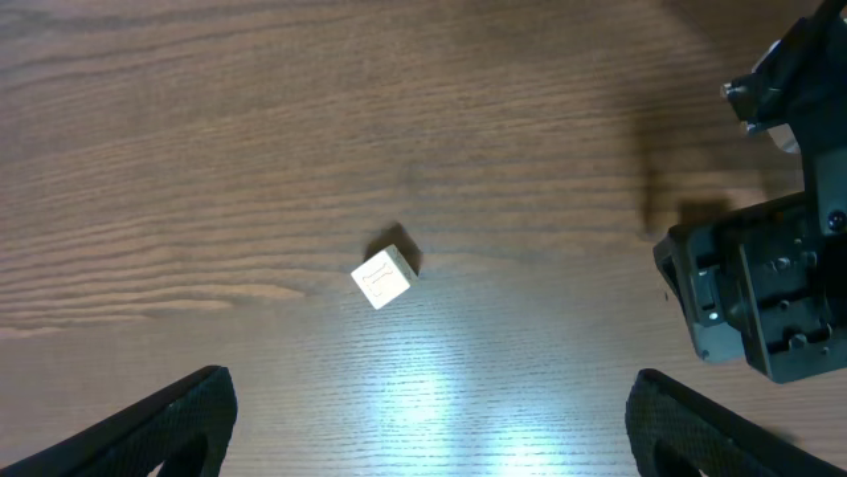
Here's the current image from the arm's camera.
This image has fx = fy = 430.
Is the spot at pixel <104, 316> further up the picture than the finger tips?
yes
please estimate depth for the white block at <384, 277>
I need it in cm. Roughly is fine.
28 cm
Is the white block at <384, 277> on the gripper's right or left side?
left
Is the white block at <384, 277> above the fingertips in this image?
yes
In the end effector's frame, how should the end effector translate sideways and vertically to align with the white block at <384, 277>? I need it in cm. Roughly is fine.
3 cm to the left and 8 cm down
